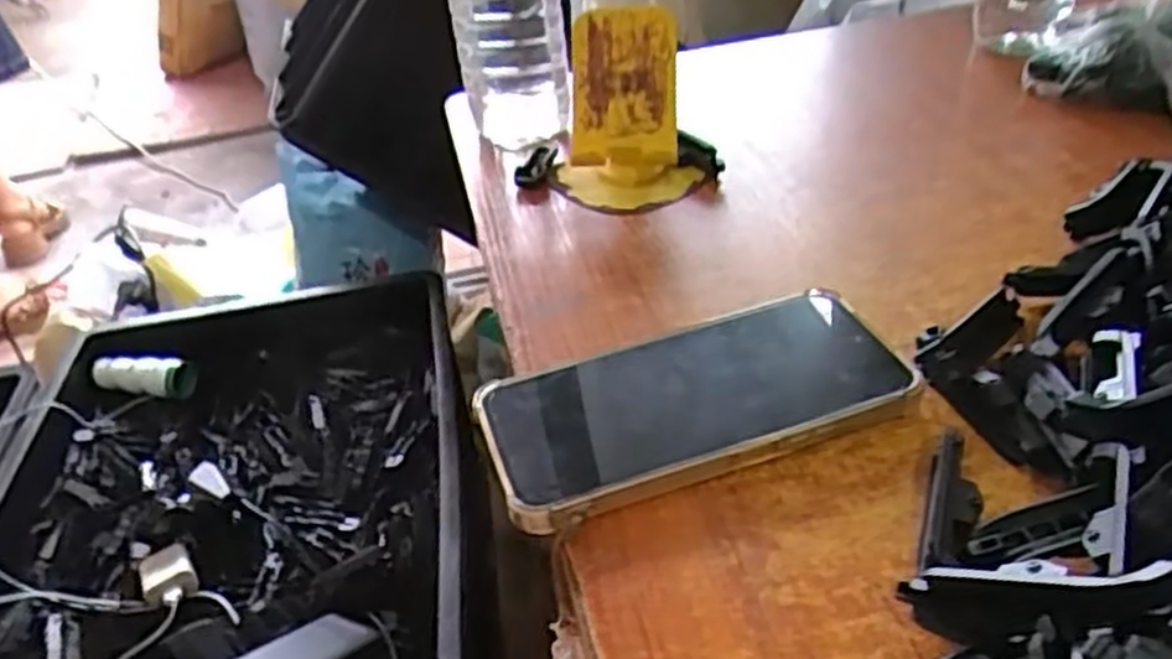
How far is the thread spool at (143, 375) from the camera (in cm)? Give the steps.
Endpoints: (91, 374), (197, 379)
True span ≈ 11.3 cm
Apparent span = √((197 − 91)² + (379 − 374)²) = 106 px
Focal length ≈ 930 px
Distance from the camera = focal length × true span / apparent span = 930 × 11.3 / 106 = 99.1 cm
